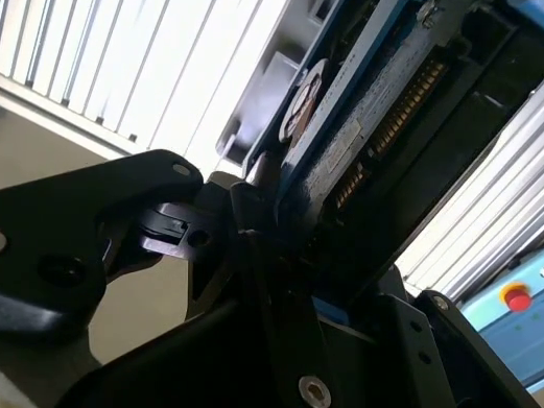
Question: depth of the disk at (367, 120)
Answer: Roughly 10.1 cm.

Question: Quick one: depth of the surface at (45, 29)?
Answer: Roughly 43.7 cm.

Question: Identify whichever of the surface at (417, 291) and the surface at (43, 96) lies farther from the camera.
Answer: The surface at (417, 291).

Question: Give me the range from the camera to the surface at (262, 0).
Answer: Roughly 41.1 cm.

Question: How far is it from the surface at (523, 332) over to the disk at (367, 120)?
Answer: Roughly 59.3 cm.

